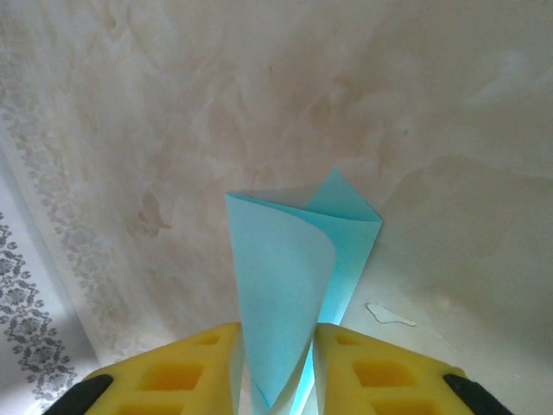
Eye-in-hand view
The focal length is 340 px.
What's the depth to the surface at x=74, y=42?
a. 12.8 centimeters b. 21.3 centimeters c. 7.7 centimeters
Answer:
b
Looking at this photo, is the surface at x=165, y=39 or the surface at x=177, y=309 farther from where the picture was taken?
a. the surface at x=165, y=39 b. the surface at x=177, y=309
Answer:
b
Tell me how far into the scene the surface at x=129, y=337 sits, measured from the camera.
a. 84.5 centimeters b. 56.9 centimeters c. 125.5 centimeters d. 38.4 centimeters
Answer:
d
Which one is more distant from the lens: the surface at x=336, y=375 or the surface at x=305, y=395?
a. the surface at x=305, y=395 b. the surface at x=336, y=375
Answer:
a
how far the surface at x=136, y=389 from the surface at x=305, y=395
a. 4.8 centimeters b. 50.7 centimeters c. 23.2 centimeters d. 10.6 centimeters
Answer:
d
